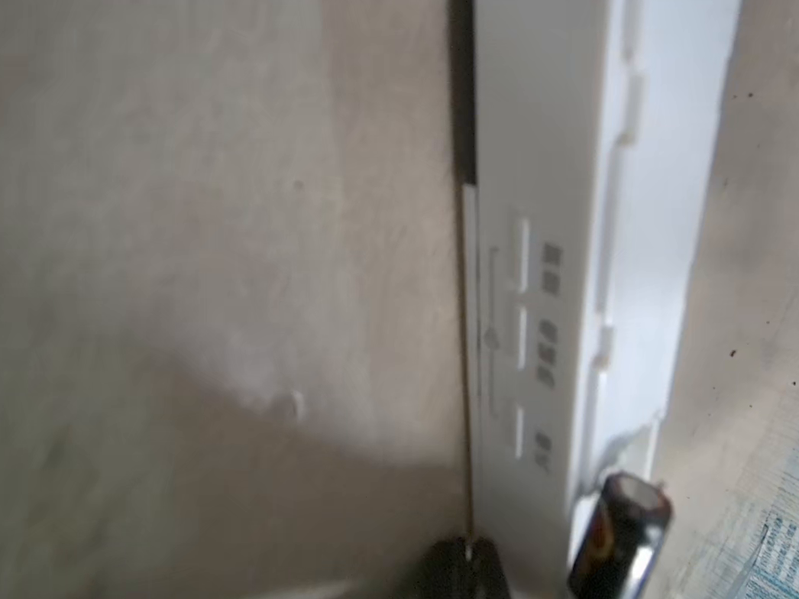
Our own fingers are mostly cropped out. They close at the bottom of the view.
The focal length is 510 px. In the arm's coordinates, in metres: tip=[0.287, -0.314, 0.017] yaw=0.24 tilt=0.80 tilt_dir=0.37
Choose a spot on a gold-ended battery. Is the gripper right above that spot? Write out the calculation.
Gold-ended battery: pixel (609, 587)
Where the gripper would land: (459, 573)
Gap right in the image ≈ 0.000 m
Gap up in the image ≈ 0.018 m (as if seen from straight overhead; perspective puts the point's pixel below the landing spot)
Image right, in the arm's axes = (cos(yaw), sin(yaw)) = (cos(0.24), sin(0.24)) = (0.971, 0.238)
Image up, in the arm's axes = (-sin(yaw), cos(yaw)) = (-0.238, 0.971)
Move = gap right × image right + gap up × image up = 0.000 × (0.971, 0.238) + 0.018 × (-0.238, 0.971) = (-0.004, 0.017) m
Target = tip + move = (0.287, -0.314) + (-0.004, 0.017) = (0.283, -0.297) m
Length of the move = √((-0.004)² + 0.017²) = 0.017 m
Lined up (within 0.02 m)? 0.017 < 0.02, so yes
